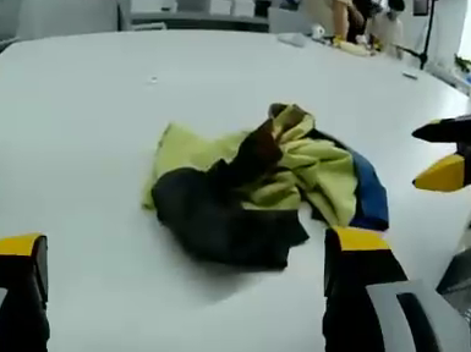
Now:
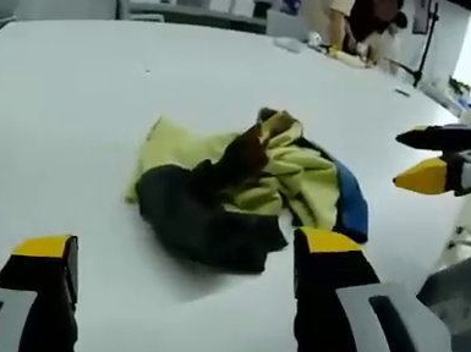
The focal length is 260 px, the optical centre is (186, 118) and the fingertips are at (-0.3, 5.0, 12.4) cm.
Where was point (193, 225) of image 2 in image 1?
[212, 226]
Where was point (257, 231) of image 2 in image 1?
[278, 227]
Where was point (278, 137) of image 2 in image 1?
[290, 131]
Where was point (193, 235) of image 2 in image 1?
[213, 235]
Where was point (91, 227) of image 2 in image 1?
[107, 235]
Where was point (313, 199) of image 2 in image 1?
[331, 190]
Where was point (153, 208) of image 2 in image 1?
[171, 212]
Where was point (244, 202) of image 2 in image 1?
[261, 198]
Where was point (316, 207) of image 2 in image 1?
[334, 197]
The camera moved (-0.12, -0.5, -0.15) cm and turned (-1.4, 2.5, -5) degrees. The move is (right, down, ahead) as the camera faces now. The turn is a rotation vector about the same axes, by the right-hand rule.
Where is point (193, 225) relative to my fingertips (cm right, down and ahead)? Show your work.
Same point in image 1: (212, 226)
Lens distortion: small
With the camera's turn undone = (212, 226) rotated by (1.4, -2.5, 5) degrees = (191, 220)
Disparity in y = 220 − 225 = -5 px, too small to triangulate
Depth by eye ≈ 20.3 cm
Right of the camera ≈ 0.6 cm
Down from the camera ≈ 8.9 cm
From the fingertips = (right, down, depth) − fingertips = (0.6, 8.9, 20.3) − (-0.3, 5.0, 12.4) = (0.9, 3.9, 7.9) cm
Between the fingers? no
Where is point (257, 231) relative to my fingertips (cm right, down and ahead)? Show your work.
Same point in image 1: (278, 227)
Lens distortion: too large to triangulate
Depth by eye ≈ 22.0 cm
Right of the camera ≈ 6.7 cm
Down from the camera ≈ 10.6 cm
From the fingertips = (right, down, depth) − fingertips = (6.7, 10.6, 22.0) − (-0.3, 5.0, 12.4) = (7.0, 5.6, 9.6) cm
Between the fingers? no
